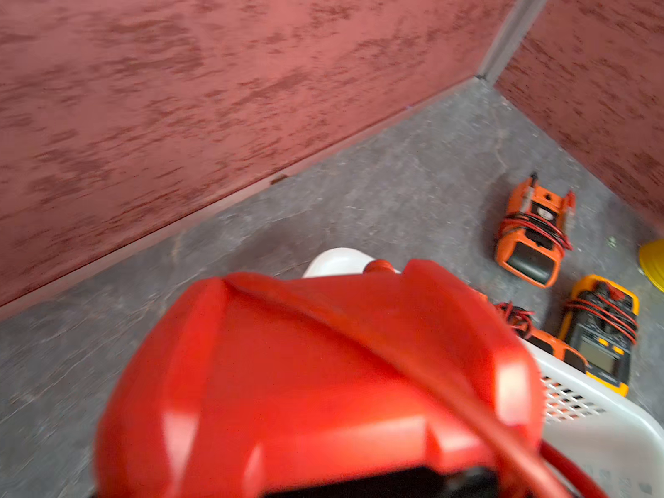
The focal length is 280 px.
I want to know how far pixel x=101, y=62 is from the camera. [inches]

8.7 in

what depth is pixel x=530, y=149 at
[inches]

21.0 in

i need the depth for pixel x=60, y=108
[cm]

22.6 cm

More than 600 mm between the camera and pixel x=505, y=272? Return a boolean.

false

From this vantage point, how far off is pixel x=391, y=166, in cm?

47.3 cm

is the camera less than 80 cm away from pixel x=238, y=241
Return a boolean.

true

